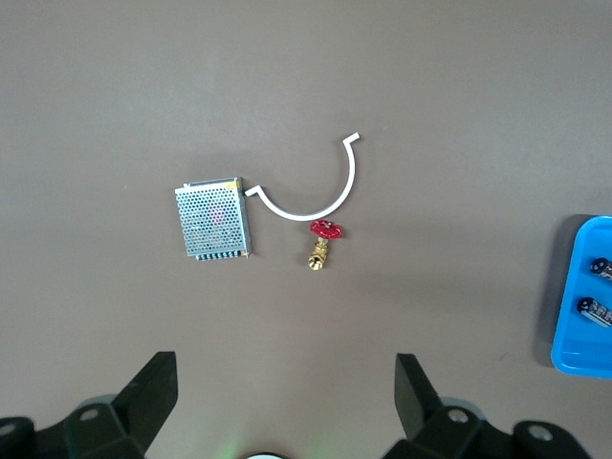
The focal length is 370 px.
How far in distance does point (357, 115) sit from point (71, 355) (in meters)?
0.672

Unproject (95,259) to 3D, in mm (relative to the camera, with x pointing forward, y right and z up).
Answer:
(649, -377, -46)

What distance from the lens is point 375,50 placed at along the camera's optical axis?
55.9cm

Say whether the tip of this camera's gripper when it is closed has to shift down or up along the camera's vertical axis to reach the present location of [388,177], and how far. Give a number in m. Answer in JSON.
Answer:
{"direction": "up", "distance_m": 0.152}

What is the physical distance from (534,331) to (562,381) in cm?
10.8

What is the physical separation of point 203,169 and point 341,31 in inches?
12.02

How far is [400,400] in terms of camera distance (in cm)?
14.0

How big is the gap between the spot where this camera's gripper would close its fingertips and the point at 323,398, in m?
0.561

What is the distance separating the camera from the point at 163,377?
5.41 inches

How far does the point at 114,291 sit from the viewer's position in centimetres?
65.8

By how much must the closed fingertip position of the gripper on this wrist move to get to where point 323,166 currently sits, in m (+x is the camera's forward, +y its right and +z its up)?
(0.432, 0.034, 0.170)

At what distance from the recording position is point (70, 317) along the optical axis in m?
0.672

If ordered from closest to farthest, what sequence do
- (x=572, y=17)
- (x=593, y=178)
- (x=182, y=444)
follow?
(x=572, y=17), (x=593, y=178), (x=182, y=444)

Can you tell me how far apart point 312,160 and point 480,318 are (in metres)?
0.390

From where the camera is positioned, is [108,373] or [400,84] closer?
[400,84]

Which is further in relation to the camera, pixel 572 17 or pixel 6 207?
pixel 6 207

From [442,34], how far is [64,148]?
0.632 m

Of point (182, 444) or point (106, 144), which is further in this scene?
point (182, 444)

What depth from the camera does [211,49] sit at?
573mm

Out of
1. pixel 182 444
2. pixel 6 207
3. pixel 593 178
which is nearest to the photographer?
pixel 593 178

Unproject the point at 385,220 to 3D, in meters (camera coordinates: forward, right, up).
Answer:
(0.605, 0.125, 0.022)

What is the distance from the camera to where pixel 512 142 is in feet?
1.873

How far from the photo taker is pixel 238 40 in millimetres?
569

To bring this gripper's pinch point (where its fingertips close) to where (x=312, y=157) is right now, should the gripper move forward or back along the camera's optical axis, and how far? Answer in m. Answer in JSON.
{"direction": "forward", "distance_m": 0.430}

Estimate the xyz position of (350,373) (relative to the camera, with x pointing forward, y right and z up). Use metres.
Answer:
(0.660, 0.074, -0.249)

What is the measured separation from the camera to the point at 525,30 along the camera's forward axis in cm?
54.1

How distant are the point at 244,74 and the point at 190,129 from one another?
123mm
